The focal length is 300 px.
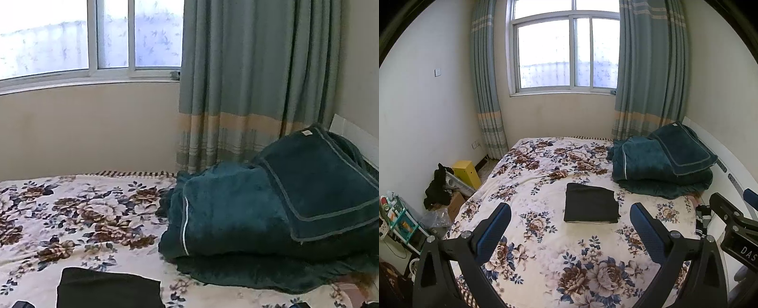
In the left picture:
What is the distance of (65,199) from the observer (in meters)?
1.437

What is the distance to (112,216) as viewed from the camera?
4.349ft

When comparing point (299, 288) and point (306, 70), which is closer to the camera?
point (299, 288)

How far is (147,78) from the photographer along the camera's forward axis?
6.128 ft

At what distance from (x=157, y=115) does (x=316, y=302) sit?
143.3cm

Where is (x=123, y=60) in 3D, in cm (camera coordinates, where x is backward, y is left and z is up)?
(-189.3, 42.2, 63.5)

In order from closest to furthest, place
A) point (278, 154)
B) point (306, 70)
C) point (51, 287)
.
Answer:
1. point (51, 287)
2. point (278, 154)
3. point (306, 70)

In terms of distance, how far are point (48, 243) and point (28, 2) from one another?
1.616m

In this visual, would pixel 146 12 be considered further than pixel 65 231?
Yes

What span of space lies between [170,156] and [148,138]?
0.627 feet

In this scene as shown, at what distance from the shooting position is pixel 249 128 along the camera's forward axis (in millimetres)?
1904

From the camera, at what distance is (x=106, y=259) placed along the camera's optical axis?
107.1 centimetres

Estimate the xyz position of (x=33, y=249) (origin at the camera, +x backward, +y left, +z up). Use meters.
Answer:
(-1.076, 0.652, -0.377)

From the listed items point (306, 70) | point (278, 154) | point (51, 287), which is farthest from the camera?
point (306, 70)

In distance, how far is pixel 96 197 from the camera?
1.464m

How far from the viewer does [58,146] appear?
192.1 cm

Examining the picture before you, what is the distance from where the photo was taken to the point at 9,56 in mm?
1772

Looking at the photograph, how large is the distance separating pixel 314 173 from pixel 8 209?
146.7cm

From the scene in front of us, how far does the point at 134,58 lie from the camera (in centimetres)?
188.8

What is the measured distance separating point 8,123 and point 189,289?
165.8cm

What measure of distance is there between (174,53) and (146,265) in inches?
54.39

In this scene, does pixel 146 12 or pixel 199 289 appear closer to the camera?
pixel 199 289

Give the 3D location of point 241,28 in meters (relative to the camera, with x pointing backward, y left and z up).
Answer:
(-1.658, -0.312, 0.761)
